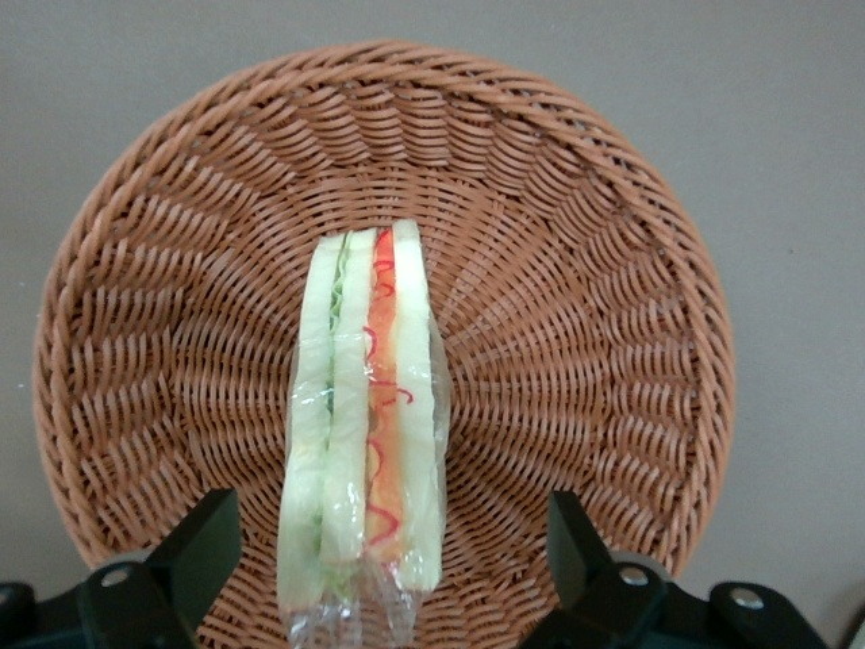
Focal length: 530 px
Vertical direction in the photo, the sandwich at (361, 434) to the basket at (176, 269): up.
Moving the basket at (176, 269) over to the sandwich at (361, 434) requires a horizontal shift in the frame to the right.
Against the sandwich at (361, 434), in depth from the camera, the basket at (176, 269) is farther.
